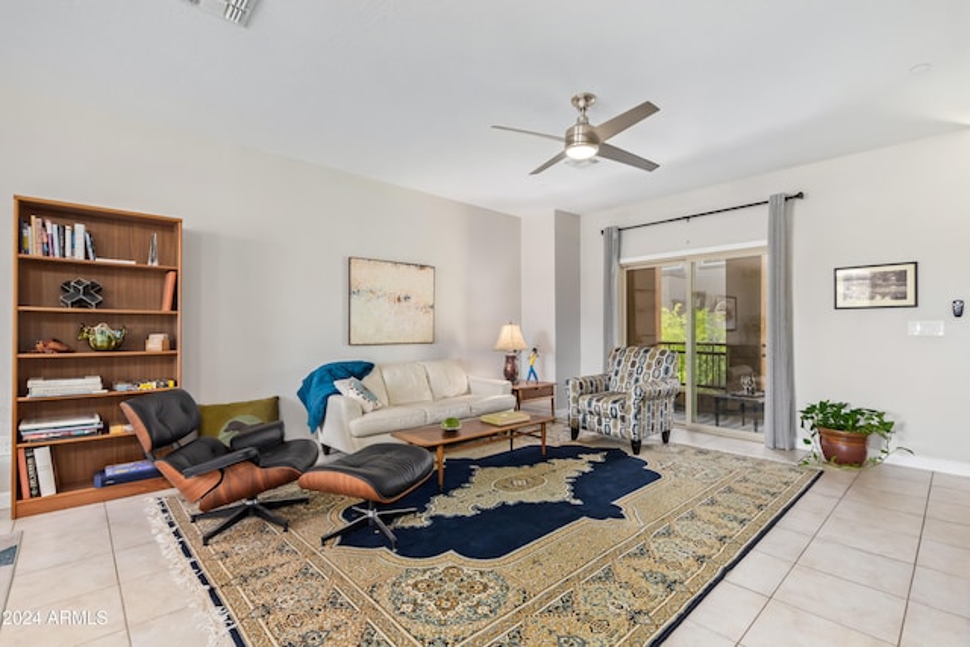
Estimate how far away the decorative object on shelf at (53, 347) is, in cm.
317.4
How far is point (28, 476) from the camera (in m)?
3.031
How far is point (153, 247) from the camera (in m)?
3.597
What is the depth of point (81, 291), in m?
3.314
